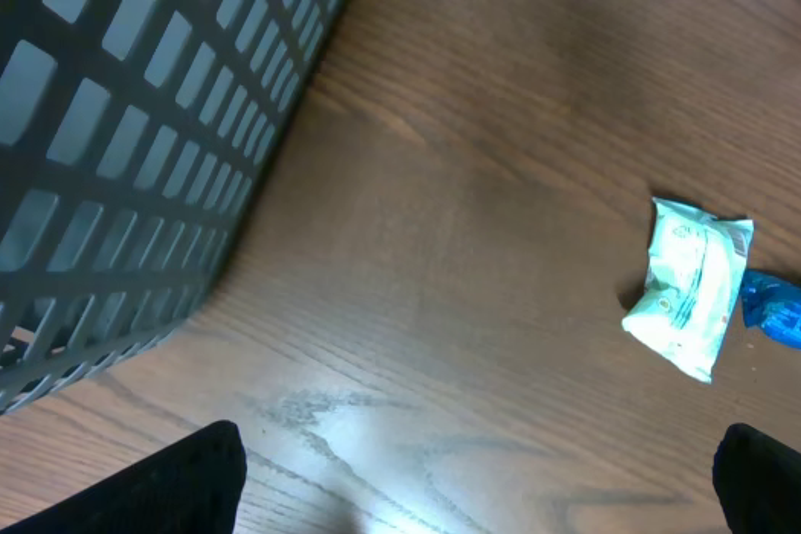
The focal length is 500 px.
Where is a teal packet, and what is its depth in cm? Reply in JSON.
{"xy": [678, 319], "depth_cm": 34.4}
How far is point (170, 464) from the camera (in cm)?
7.9
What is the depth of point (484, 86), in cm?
37.0
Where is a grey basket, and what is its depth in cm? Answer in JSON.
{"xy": [142, 89], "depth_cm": 17.6}
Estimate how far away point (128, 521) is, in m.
0.070
